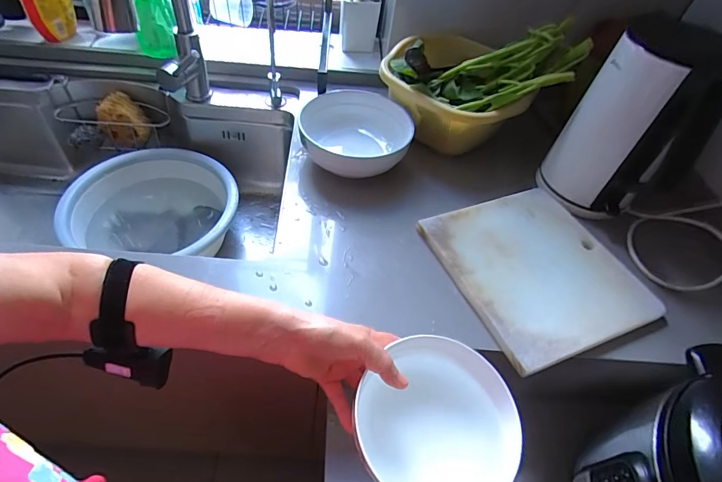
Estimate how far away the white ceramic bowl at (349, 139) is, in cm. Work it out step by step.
Endpoints: (298, 131), (414, 131)
Actual span ≈ 19.4 cm
Span in the image = 414 − 298 = 116 px
Focal length ≈ 410 px
Distance = focal length × actual span / span in the image = 410 × 19.4 / 116 = 68.6 cm
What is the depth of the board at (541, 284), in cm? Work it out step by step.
Endpoints: (417, 223), (665, 312)
Actual span ≈ 36.4 cm
Span in the image = √((665 − 417)² + (312 − 223)²) = 263 px
Distance = focal length × actual span / span in the image = 410 × 36.4 / 263 = 56.7 cm
